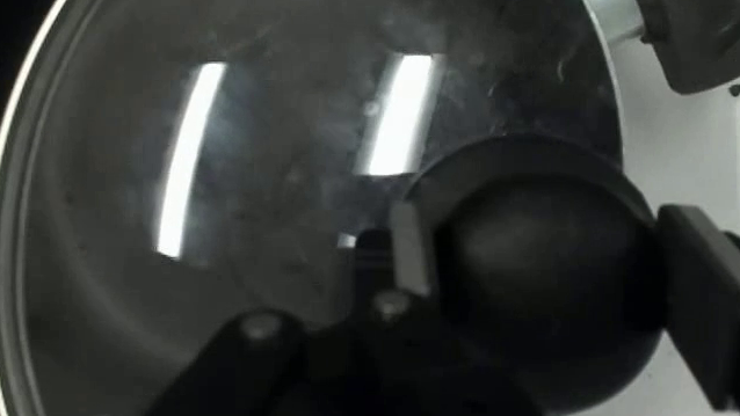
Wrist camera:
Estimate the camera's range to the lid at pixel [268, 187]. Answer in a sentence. It's about 8.5 inches away.
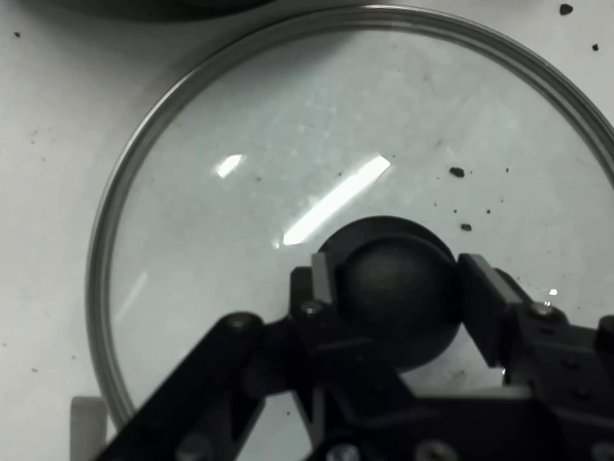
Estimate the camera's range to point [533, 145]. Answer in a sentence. It's about 8.5 inches away.
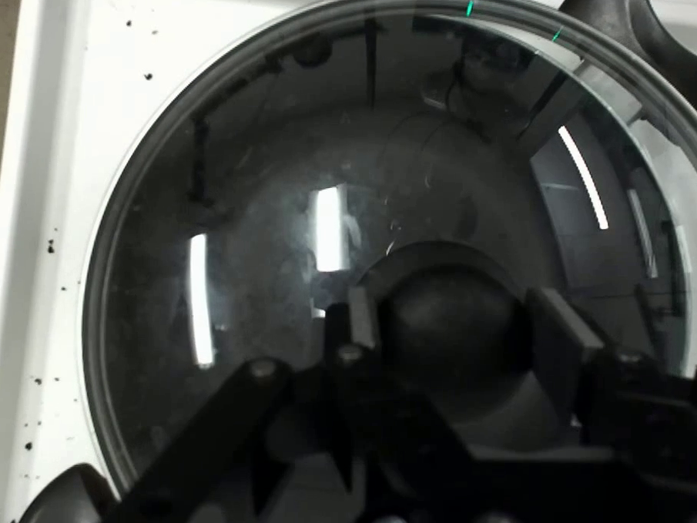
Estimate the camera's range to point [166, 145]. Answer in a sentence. It's about 8.6 inches away.
